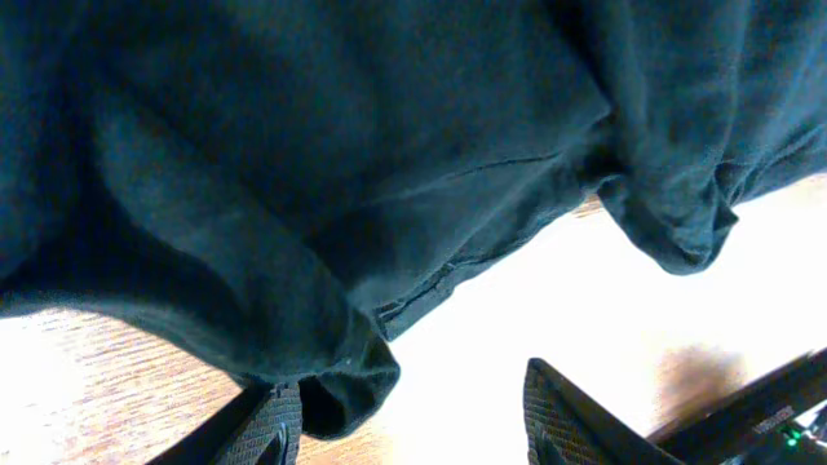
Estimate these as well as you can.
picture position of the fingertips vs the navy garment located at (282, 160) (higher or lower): lower
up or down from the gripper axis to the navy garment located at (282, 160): up
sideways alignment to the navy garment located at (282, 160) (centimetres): 3 left
